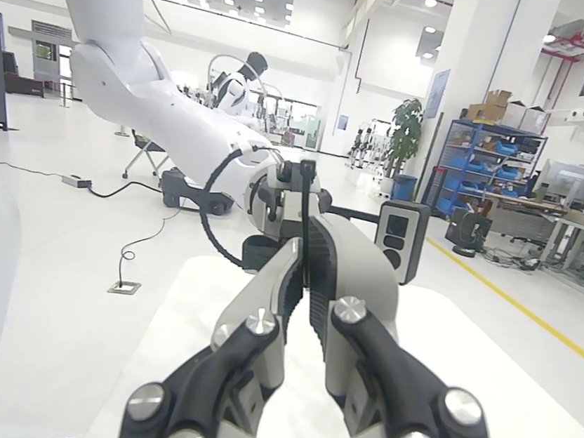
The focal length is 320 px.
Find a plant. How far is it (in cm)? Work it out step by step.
Pixel: (406, 116)
Opposite edges: (399, 172), (411, 98)
Span in the image = sqrt((411 - 399)**2 + (172 - 98)**2) = 75 px
True span ~ 124.9 cm
Distance = focal length * true span / span in the image = 320 * 124.9 / 75 = 532.9 cm
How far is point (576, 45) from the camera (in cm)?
574.2
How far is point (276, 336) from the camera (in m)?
0.083
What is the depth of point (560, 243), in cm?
358.9
